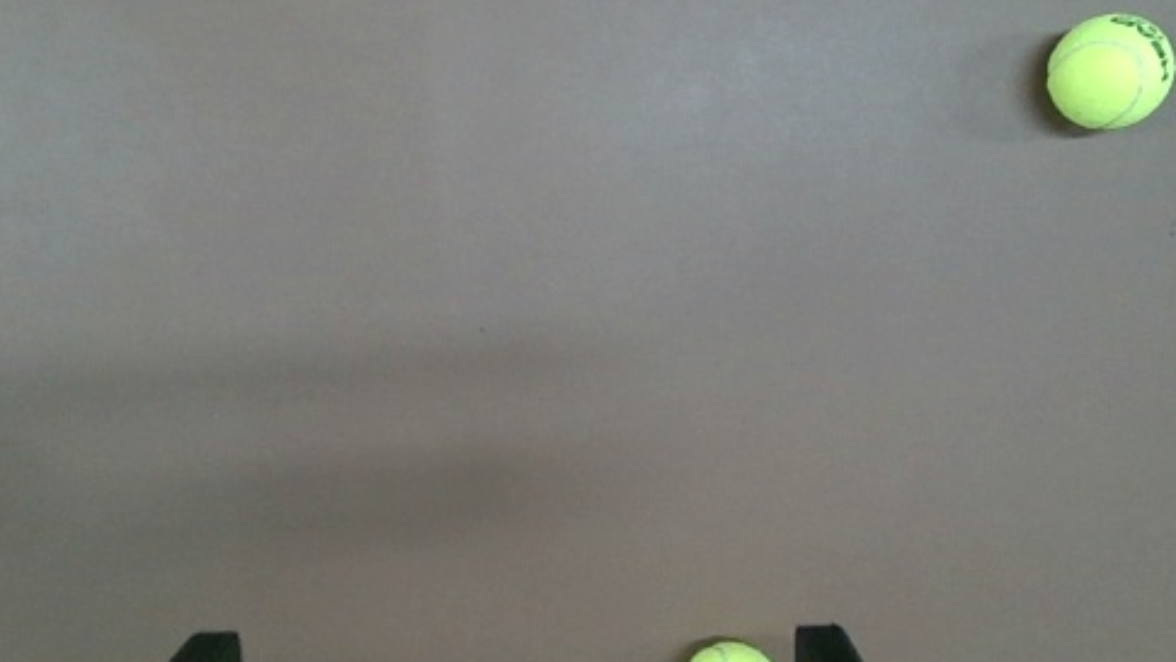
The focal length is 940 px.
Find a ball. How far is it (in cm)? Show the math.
Location: (1114, 64)
Edges: (1111, 15), (1111, 127)
Apparent span = 127 - 15 = 112 px
Physical span ≈ 6.3 cm
Distance = focal length · physical span / apparent span = 940 · 6.3 / 112 = 52.9 cm
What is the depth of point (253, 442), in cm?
62.7
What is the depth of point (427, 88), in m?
0.595
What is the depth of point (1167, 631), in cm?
62.4
